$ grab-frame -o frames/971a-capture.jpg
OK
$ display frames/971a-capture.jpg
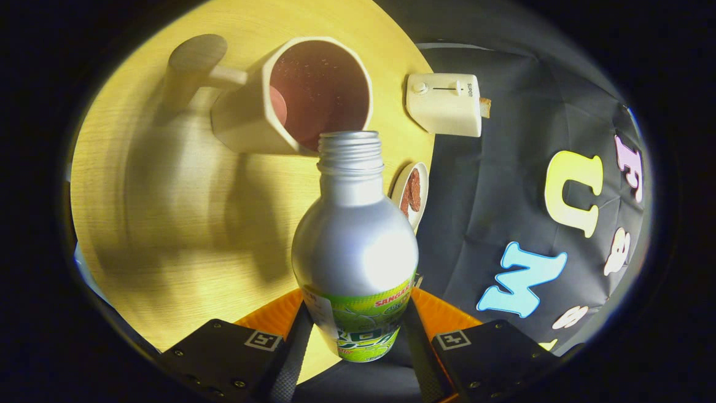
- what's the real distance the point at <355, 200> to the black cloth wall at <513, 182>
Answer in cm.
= 71.5
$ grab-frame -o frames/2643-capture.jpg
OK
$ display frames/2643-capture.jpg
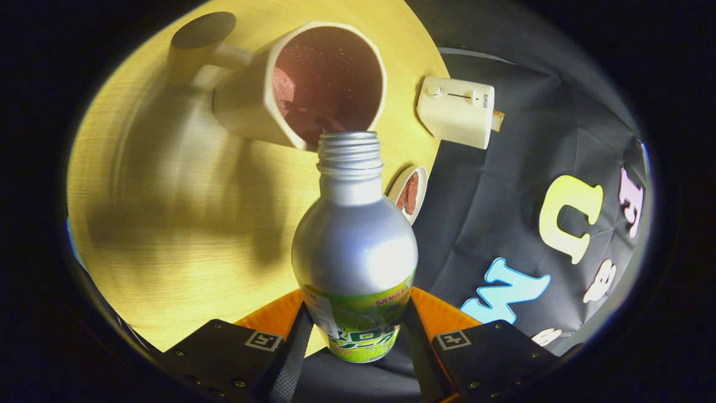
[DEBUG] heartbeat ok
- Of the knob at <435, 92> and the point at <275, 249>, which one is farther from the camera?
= knob at <435, 92>
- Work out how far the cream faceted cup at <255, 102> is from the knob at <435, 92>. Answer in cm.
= 41.2
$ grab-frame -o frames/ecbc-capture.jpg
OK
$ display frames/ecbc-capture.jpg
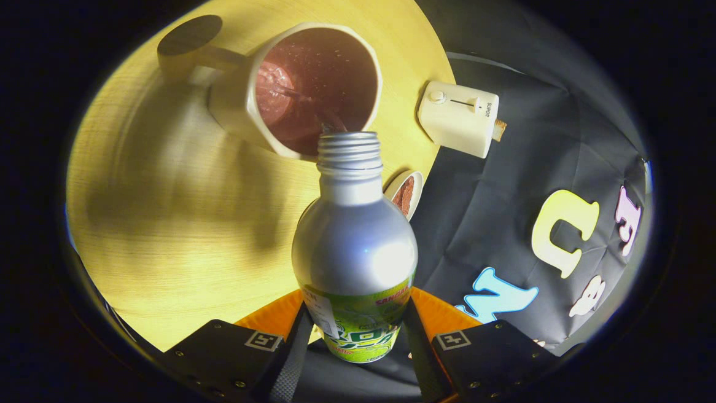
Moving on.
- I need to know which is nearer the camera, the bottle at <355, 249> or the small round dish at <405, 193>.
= bottle
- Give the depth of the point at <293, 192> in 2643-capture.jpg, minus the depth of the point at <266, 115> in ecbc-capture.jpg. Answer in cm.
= 8.3
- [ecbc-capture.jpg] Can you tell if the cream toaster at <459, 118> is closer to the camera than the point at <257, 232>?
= No
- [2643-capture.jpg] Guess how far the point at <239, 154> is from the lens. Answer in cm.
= 17.4
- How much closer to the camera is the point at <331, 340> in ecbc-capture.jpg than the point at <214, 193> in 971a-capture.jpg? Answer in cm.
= 6.2
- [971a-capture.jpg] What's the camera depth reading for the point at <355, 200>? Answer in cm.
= 8.2
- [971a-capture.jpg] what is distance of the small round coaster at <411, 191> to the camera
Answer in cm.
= 48.6
